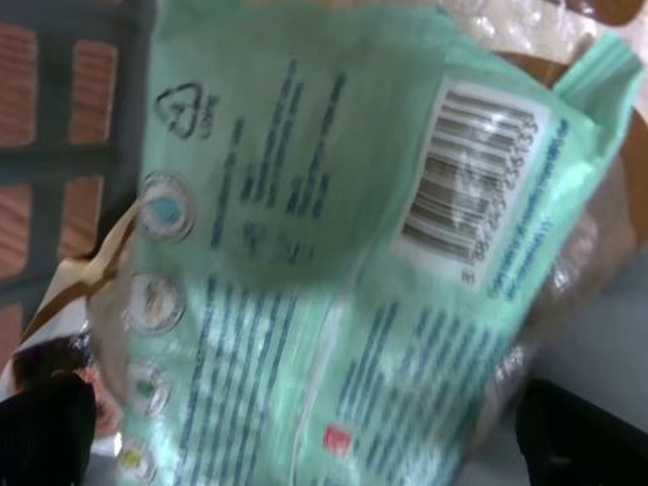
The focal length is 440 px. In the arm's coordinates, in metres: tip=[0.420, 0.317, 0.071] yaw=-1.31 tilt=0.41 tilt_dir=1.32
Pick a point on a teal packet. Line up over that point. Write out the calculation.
Teal packet: pixel (375, 172)
Going straight down, the gripper lands at: (294, 398)
Gap right in the picture ≈ 0.015 m
Gap up in the picture ≈ 0.050 m
Picture right, in the arm's axes = (cos(yaw), sin(yaw)) = (cos(-1.31), sin(-1.31)) = (0.258, -0.966)
Picture up, in the arm's axes = (-sin(yaw), cos(yaw)) = (0.966, 0.258)
Move = gap right · picture right + gap up · picture up = 0.015 · (0.258, -0.966) + 0.050 · (0.966, 0.258) = (0.052, -0.002) m
Target = tip + move = (0.420, 0.317) + (0.052, -0.002) = (0.472, 0.315) m
Distance to move = √(0.052² + (-0.002)²) = 0.052 m
Lined up before the move (within 0.02 m)? 0.052 ≥ 0.02, so no
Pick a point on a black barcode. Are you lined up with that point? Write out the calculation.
Black barcode: pixel (486, 130)
Going straight down, the gripper lands at: (294, 398)
Gap right in the picture ≈ 0.032 m
Gap up in the picture ≈ 0.057 m
Picture right, in the arm's axes = (cos(yaw), sin(yaw)) = (cos(-1.31), sin(-1.31)) = (0.258, -0.966)
Picture up, in the arm's axes = (-sin(yaw), cos(yaw)) = (0.966, 0.258)
Move = gap right · picture right + gap up · picture up = 0.032 · (0.258, -0.966) + 0.057 · (0.966, 0.258) = (0.063, -0.016) m
Target = tip + move = (0.420, 0.317) + (0.063, -0.016) = (0.483, 0.301) m
Distance to move = √(0.063² + (-0.016)²) = 0.065 m
Lined up (within 0.02 m)? 0.065 ≥ 0.02, so no
